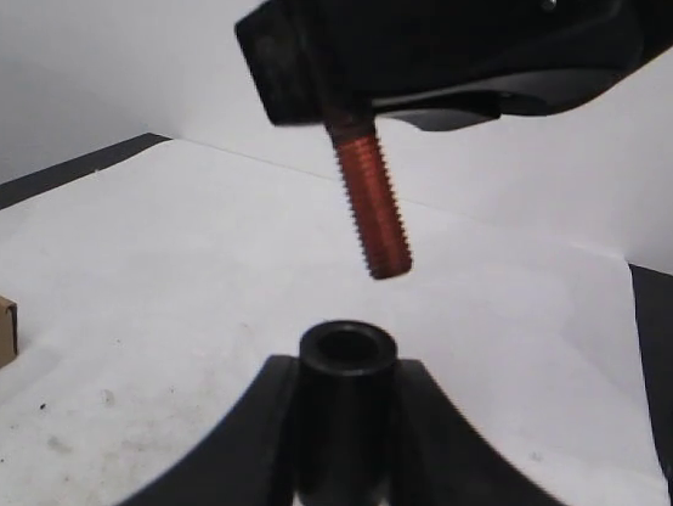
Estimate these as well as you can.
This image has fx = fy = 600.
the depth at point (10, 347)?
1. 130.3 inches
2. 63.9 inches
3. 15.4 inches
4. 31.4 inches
3. 15.4 inches

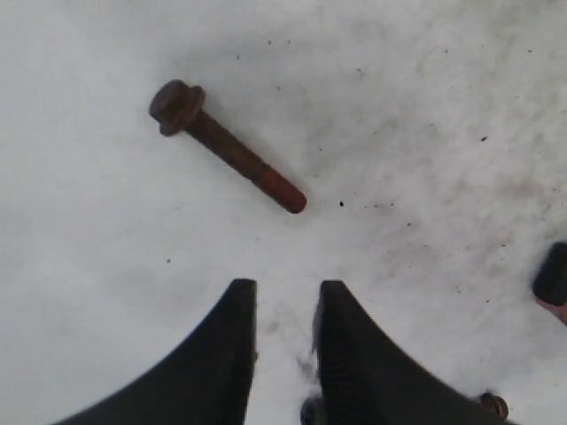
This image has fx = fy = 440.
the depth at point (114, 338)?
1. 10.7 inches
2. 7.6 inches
2. 7.6 inches

